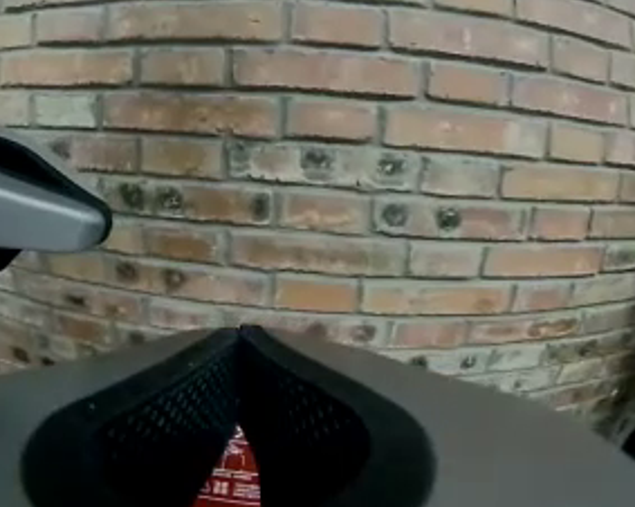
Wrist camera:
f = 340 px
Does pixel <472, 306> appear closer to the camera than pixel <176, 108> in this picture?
no
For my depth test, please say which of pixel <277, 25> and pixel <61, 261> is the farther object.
pixel <61, 261>
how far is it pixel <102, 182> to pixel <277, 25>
12.7 inches
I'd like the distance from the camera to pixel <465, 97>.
15.9 inches
